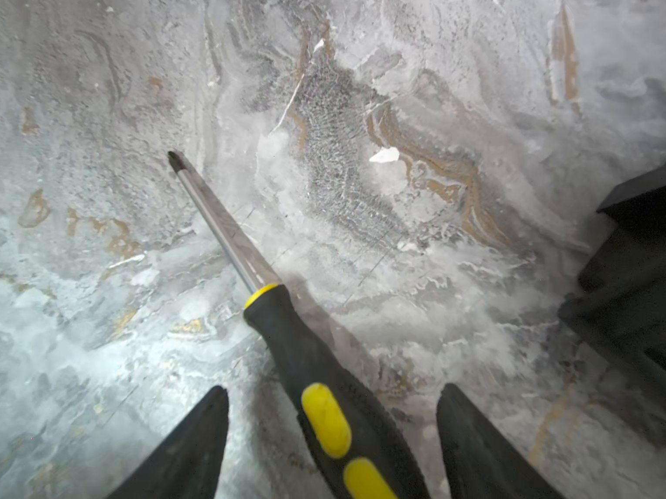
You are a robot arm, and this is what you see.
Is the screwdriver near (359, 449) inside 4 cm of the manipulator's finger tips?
Yes
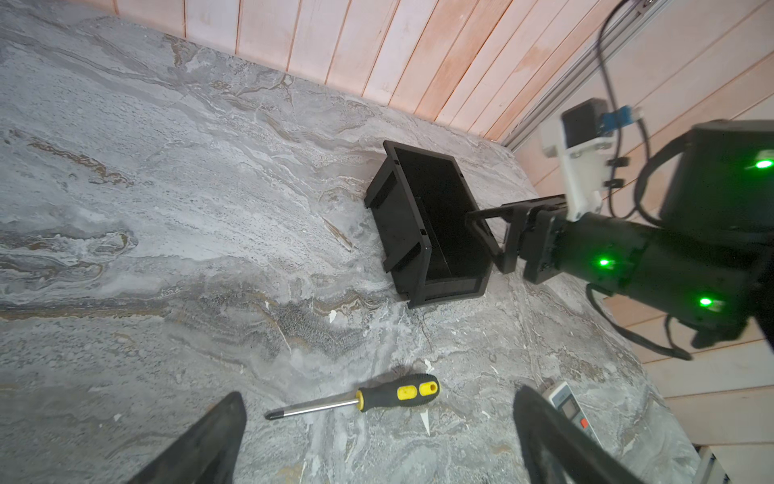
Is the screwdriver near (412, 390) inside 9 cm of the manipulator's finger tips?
No
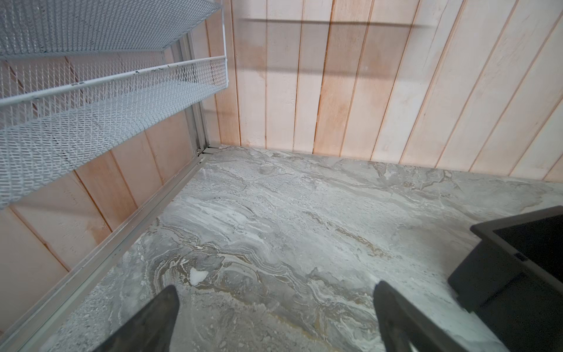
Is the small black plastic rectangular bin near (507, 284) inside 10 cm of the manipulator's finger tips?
No
